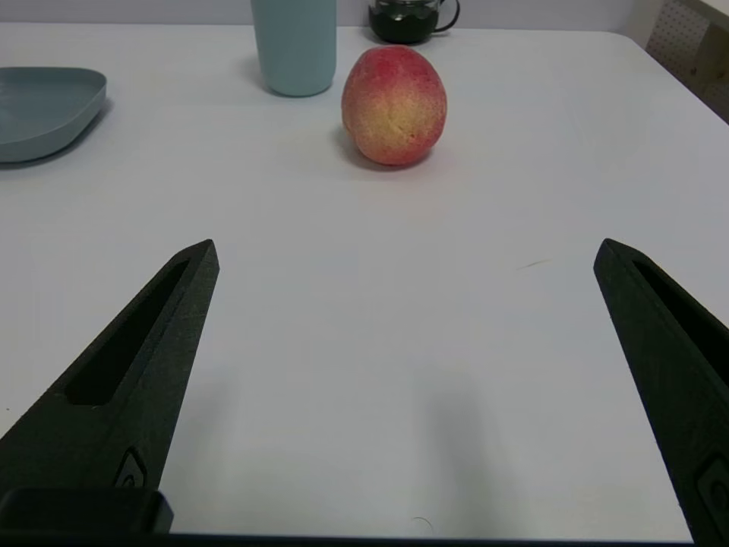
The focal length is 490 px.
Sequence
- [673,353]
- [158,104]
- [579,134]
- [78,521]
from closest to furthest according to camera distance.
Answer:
1. [78,521]
2. [673,353]
3. [579,134]
4. [158,104]

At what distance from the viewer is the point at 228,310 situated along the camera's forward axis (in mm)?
248

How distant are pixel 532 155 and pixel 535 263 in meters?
0.121

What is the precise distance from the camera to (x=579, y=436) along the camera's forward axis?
0.201m

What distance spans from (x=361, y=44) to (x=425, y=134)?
0.873ft

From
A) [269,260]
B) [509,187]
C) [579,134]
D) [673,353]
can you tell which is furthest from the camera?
[579,134]

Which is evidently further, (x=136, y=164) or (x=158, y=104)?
(x=158, y=104)

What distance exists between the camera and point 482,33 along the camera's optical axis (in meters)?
0.559

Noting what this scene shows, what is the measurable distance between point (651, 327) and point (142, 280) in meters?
0.243

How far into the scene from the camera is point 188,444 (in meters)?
0.196

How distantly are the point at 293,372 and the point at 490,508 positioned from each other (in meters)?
0.098

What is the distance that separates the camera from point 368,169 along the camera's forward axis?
346 mm

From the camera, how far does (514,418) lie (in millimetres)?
207

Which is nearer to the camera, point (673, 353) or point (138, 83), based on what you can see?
point (673, 353)

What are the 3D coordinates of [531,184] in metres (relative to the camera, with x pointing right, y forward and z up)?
(0.113, 0.336, 0.060)

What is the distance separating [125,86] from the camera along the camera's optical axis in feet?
1.455

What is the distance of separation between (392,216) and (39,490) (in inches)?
10.40

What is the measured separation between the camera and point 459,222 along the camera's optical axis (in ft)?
0.996

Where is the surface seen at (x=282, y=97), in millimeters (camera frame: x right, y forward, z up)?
(-71, 429, 153)

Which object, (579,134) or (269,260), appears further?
(579,134)

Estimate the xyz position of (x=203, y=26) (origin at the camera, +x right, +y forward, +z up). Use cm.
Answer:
(-18.6, 56.5, 28.5)

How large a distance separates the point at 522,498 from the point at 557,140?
28.6cm

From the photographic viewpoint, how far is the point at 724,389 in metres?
0.075
